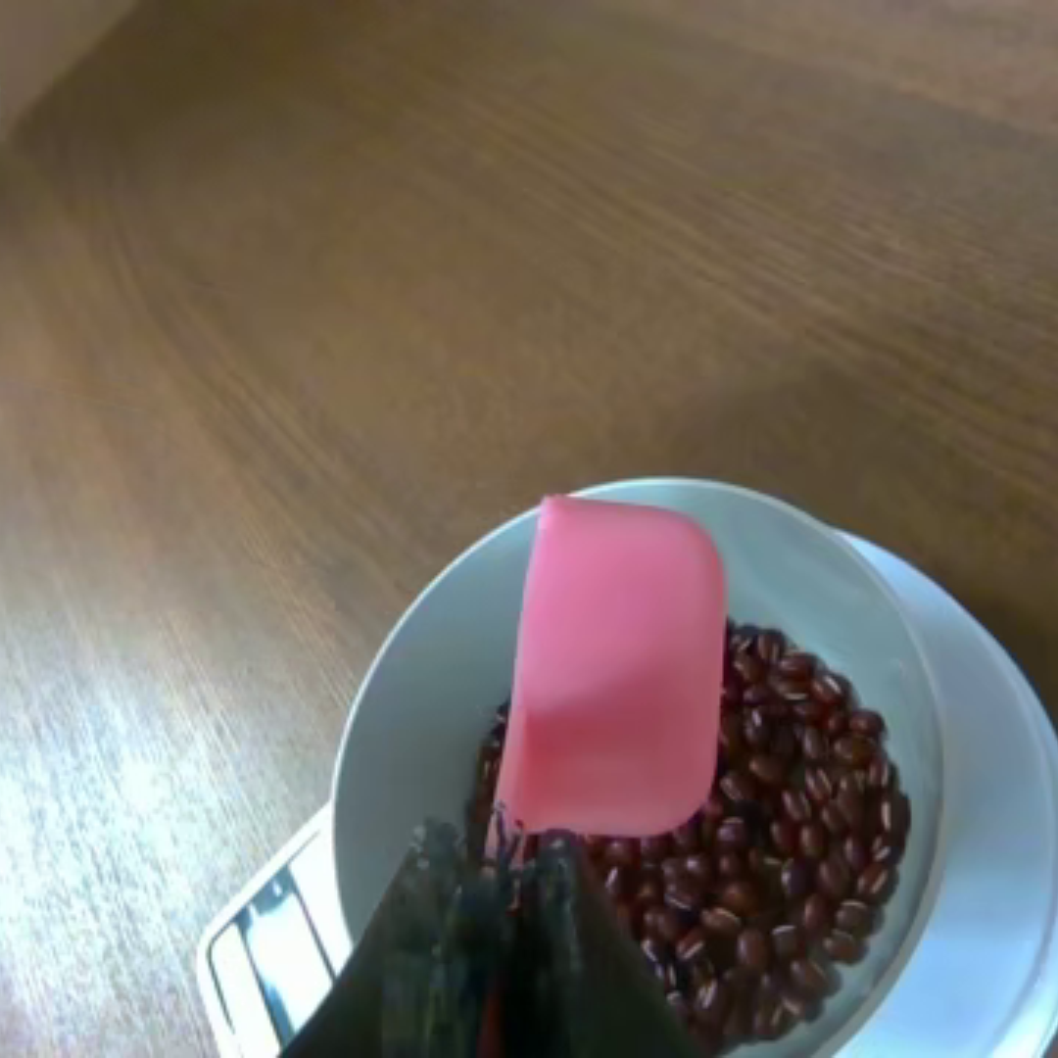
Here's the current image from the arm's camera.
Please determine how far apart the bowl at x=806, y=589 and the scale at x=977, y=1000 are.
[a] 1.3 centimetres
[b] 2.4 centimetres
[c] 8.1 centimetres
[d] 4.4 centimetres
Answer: c
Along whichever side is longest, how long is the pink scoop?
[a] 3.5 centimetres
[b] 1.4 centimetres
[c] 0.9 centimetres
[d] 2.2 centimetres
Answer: a
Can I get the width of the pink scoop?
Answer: 2.1 centimetres
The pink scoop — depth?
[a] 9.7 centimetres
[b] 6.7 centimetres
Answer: a
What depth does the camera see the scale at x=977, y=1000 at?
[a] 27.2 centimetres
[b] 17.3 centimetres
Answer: b
